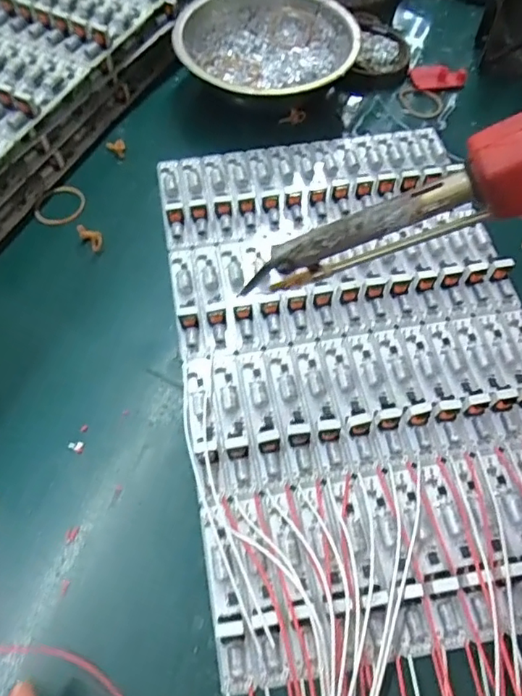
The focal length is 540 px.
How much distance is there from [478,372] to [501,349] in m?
0.02

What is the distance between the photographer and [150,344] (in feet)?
0.97

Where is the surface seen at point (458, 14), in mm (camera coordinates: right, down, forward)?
(171, -288, 453)

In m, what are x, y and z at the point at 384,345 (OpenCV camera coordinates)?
(0.067, -0.001, 0.292)

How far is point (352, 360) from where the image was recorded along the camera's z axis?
288 millimetres

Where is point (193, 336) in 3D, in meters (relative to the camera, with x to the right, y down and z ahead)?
(-0.037, -0.006, 0.291)

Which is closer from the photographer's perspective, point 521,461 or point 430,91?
point 521,461

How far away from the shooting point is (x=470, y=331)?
0.30m

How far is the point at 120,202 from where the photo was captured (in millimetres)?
346

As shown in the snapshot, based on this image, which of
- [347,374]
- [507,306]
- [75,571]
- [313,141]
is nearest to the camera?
[75,571]

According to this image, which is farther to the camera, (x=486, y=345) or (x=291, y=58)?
(x=291, y=58)

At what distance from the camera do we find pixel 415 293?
0.30 metres

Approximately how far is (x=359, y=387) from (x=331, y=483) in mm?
52

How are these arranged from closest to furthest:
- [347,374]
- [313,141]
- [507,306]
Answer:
[347,374], [507,306], [313,141]

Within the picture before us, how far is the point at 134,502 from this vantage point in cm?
25.7

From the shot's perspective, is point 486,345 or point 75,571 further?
point 486,345

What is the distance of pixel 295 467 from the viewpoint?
0.26m

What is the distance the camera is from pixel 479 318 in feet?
0.99

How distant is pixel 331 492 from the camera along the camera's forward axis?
25.7cm

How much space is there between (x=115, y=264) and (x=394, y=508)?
0.680ft

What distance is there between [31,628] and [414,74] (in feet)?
1.41

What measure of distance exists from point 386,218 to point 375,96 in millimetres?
230

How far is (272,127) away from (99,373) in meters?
0.22
